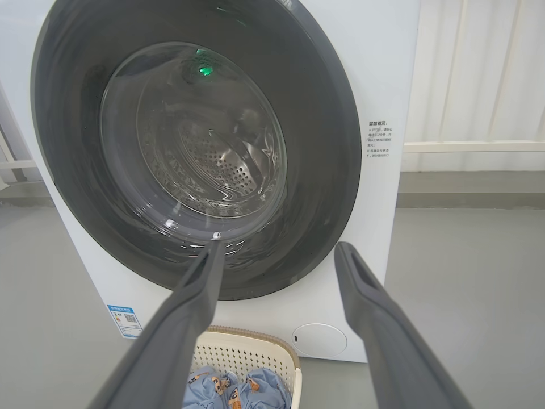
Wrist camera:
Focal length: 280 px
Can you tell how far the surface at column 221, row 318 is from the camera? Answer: 56.3 cm
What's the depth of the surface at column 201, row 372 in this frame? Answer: 51.2 cm
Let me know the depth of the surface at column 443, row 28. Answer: 110.7 cm
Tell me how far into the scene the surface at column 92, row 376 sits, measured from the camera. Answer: 59.8 cm
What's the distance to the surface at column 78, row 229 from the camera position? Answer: 52.8 cm
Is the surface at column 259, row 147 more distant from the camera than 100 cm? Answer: Nope
